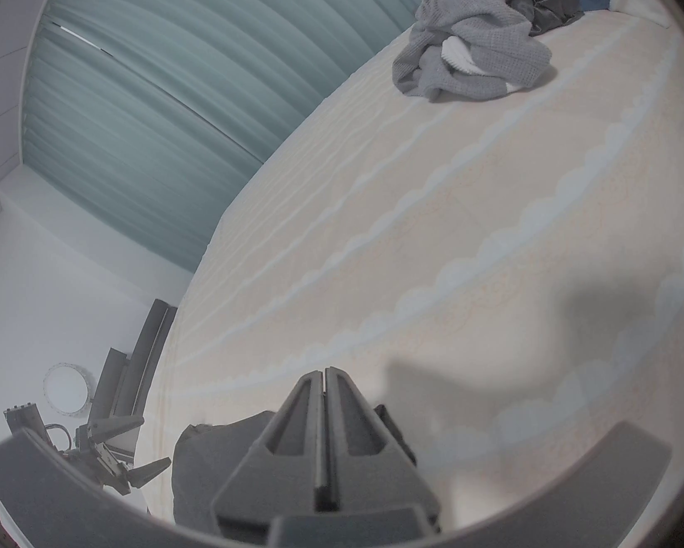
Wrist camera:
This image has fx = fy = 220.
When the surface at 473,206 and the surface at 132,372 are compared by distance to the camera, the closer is the surface at 473,206.
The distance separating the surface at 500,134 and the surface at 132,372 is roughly two thousand four hundred eighty-nine millimetres.
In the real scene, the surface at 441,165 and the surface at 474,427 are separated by one hundred seventy-two millimetres, point to point.
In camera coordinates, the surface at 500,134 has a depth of one hundred twenty-three millimetres.
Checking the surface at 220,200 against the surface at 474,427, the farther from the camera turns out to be the surface at 220,200.
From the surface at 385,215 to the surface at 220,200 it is one thousand seven hundred fifty-six millimetres.
